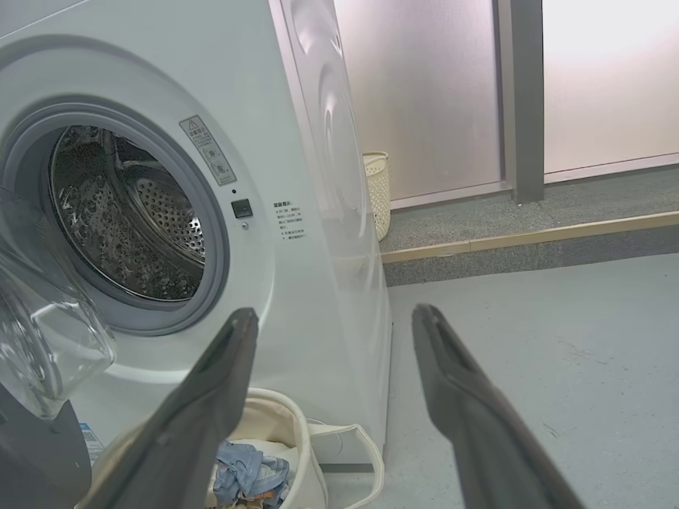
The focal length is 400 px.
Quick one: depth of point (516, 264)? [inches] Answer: around 44.9 in
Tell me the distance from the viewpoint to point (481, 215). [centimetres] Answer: around 128.2 cm
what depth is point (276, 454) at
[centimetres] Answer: around 58.0 cm
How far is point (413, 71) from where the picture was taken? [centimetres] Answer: around 133.1 cm
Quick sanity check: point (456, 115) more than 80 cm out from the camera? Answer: yes
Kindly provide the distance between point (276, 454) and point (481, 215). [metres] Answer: around 0.985 m
